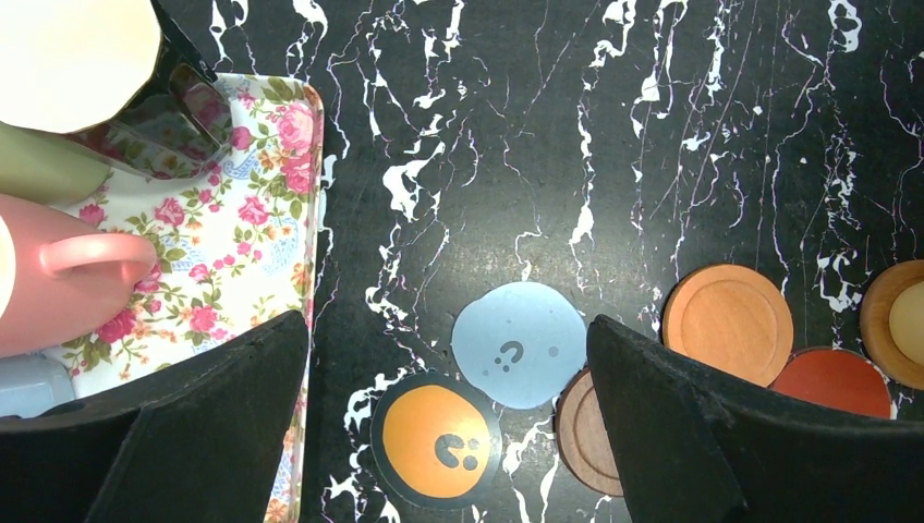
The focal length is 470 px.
direction to move the light wooden coaster seen at <726, 313> to reach the floral tray seen at <226, 217>, left or right: left
The floral tray seen at <226, 217> sits, compared with the yellow-orange coaster seen at <437, 449>, to the left in the photo.
The vertical direction in the picture that takes the yellow-orange coaster seen at <437, 449> to the light wooden coaster seen at <726, 313> is up.
For the yellow-orange coaster seen at <437, 449> versus the floral tray seen at <226, 217> in the camera frame, the vertical direction is down.
